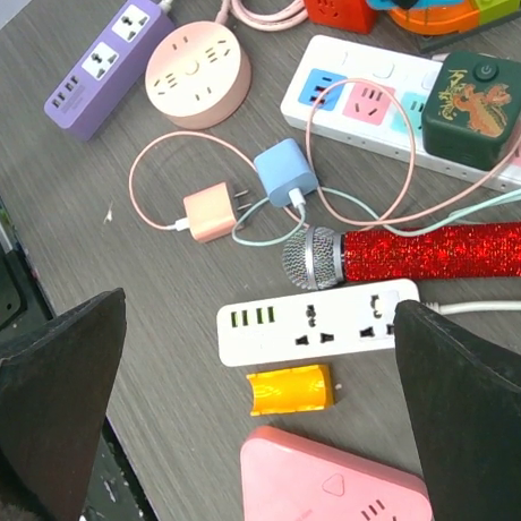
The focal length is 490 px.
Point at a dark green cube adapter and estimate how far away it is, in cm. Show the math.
Pixel: (473, 113)
Edges: (461, 162), (488, 56)
Span in pixels = √((488 - 461)² + (162 - 56)²) = 109 px
Actual span ≈ 7.0 cm
Distance from the camera = focal length · actual span / span in pixels = 490 · 7.0 / 109 = 31.5 cm
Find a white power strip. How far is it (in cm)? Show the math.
Pixel: (333, 322)
Edges: (315, 293), (322, 356)
Span in pixels = √((322 - 315)² + (356 - 293)²) = 63 px
Actual span ≈ 4.8 cm
Distance from the camera = focal length · actual span / span in pixels = 490 · 4.8 / 63 = 37.3 cm
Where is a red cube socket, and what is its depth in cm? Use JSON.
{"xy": [333, 6], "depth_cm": 42.4}
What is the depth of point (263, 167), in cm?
41.7
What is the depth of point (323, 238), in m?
0.37
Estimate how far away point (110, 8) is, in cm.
55.6
